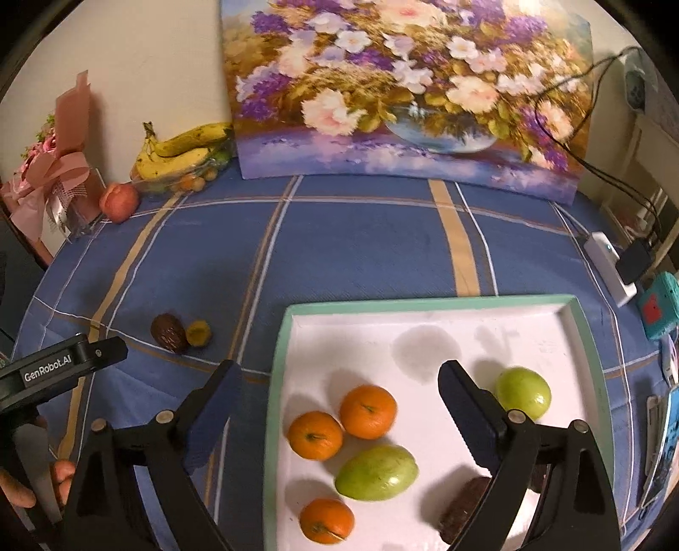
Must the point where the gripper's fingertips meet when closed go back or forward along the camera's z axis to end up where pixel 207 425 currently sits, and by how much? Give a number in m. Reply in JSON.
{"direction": "back", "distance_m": 0.058}

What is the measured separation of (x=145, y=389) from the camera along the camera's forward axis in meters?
0.19

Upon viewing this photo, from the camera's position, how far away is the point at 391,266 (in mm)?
251

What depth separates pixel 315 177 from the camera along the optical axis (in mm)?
359

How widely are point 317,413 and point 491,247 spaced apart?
0.25 meters

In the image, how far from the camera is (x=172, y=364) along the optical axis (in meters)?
0.20

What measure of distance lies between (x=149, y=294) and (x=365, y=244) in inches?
10.30

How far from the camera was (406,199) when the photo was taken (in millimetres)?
313

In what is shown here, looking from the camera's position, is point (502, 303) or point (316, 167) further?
point (316, 167)

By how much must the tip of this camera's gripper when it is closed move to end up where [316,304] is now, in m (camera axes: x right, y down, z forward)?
(-0.018, -0.026, 0.071)

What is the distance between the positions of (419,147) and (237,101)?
27.5 cm

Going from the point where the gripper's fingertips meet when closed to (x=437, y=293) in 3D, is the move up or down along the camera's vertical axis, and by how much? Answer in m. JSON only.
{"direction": "up", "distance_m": 0.034}

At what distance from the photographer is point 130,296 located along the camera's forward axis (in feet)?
0.83

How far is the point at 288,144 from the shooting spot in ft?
1.09

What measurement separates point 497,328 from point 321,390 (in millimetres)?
166

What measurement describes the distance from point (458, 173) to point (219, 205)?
0.36 m

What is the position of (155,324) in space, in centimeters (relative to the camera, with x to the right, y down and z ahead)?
(-17.2, 3.1, 20.0)

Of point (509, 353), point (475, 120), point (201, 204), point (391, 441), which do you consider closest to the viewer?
point (391, 441)

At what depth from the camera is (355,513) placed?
133 millimetres

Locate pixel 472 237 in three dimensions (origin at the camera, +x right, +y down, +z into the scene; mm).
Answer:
(153, -61, 265)

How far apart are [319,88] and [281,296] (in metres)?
0.28

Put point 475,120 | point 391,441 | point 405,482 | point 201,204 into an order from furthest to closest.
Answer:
1. point 201,204
2. point 475,120
3. point 391,441
4. point 405,482

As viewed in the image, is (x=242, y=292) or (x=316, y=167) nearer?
(x=242, y=292)

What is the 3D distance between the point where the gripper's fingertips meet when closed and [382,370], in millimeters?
78

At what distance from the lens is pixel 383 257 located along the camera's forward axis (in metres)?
0.26

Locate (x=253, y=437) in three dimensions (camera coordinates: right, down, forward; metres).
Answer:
(-0.065, 0.113, 0.170)
